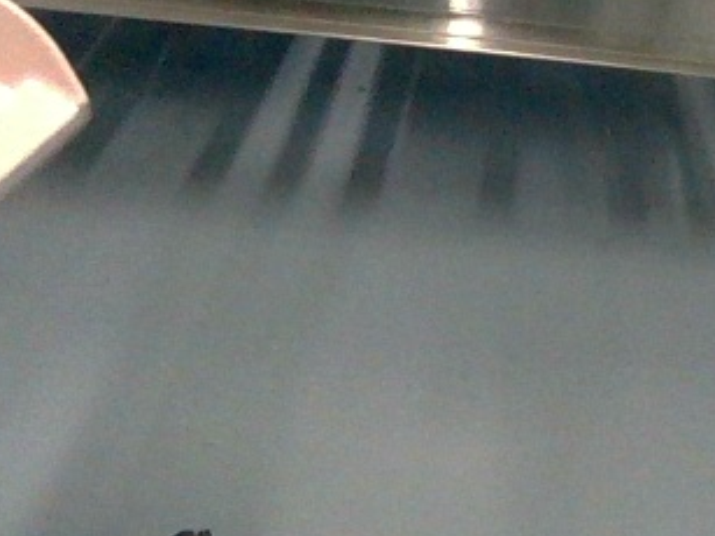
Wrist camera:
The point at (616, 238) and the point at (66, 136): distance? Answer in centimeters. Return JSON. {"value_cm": 88.4}
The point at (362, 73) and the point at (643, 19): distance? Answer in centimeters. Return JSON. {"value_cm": 68.4}
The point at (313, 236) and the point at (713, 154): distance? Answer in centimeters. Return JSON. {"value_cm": 58.6}
